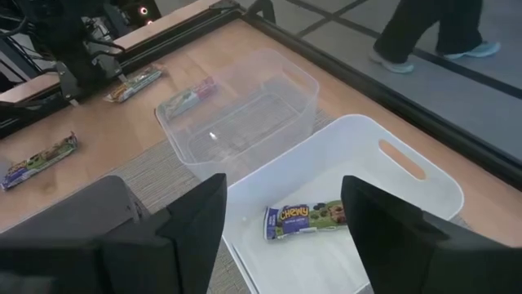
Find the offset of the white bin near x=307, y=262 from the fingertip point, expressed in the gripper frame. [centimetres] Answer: 3.9 centimetres to the right, 15.9 centimetres down, 12.5 centimetres forward
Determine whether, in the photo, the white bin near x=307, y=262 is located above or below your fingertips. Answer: below
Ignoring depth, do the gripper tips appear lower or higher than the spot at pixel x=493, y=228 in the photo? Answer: higher
